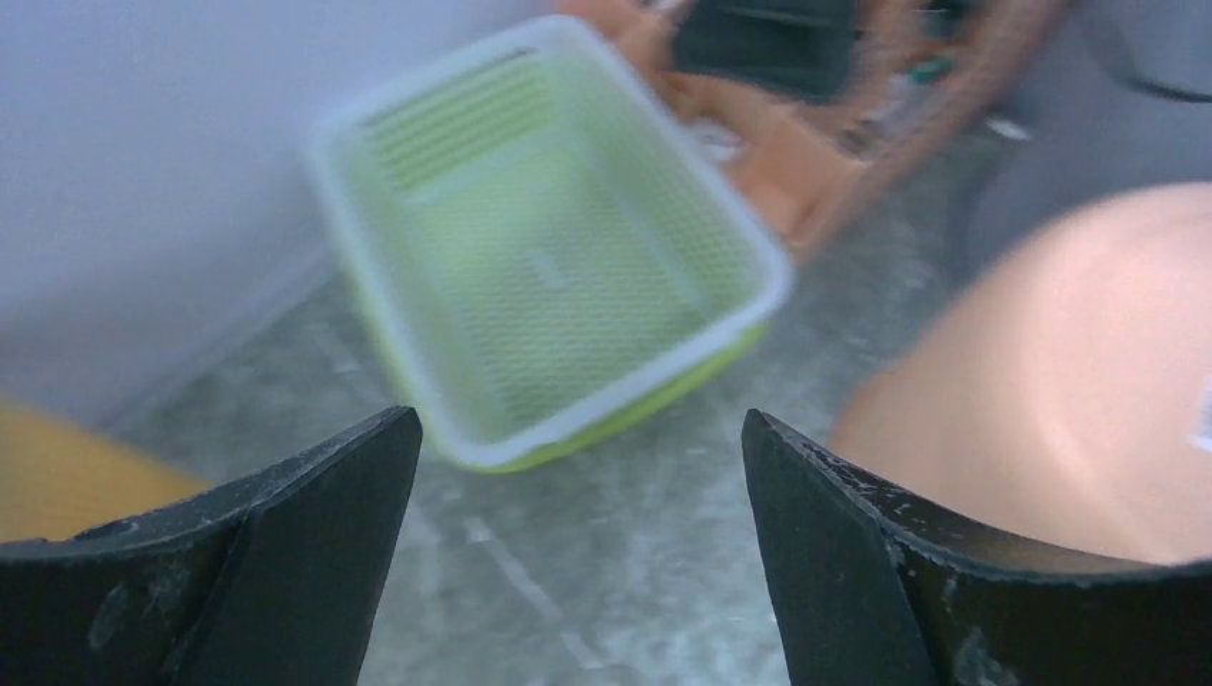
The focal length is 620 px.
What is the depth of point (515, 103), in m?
0.581
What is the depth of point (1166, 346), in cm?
23.1
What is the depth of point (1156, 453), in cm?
21.8
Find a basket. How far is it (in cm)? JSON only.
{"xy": [569, 270], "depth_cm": 54.3}
